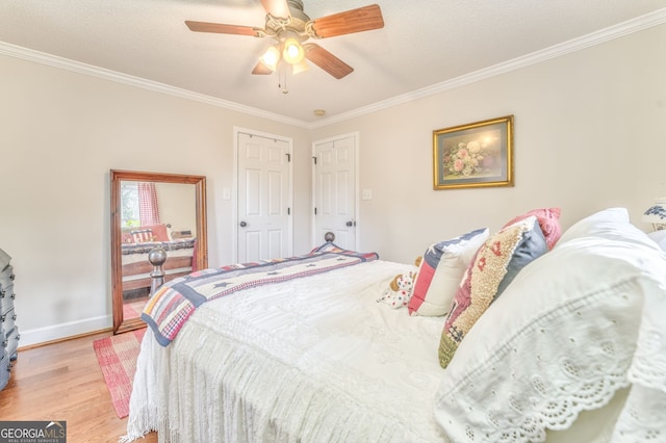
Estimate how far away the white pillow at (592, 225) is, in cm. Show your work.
Opposite edges: (557, 241), (629, 219)
Actual span ≈ 23.8 cm
Apparent span = √((629 − 557)² + (241 − 219)²) = 75 px
Focal length ≈ 300 px
Depth = focal length × actual span ÷ apparent span = 300 × 23.8 ÷ 75 = 95.2 cm
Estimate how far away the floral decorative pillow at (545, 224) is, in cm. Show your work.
Opposite edges: (502, 227), (561, 227)
Actual span ≈ 21.1 cm
Apparent span = 561 − 502 = 59 px
Depth = focal length × actual span ÷ apparent span = 300 × 21.1 ÷ 59 = 107.3 cm
